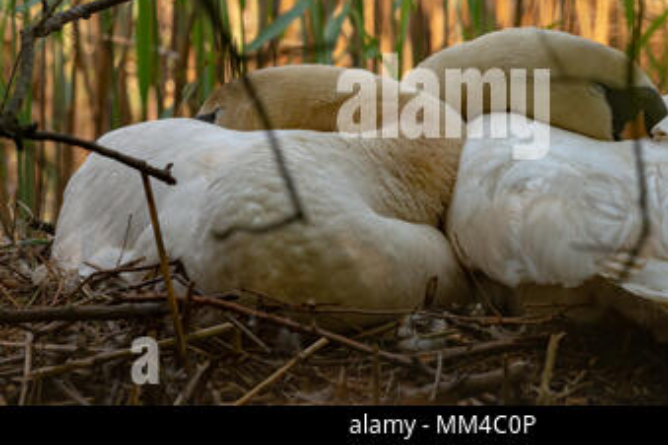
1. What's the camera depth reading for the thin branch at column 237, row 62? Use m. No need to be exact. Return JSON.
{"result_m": 2.1}
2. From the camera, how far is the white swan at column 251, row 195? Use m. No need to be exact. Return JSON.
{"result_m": 2.8}
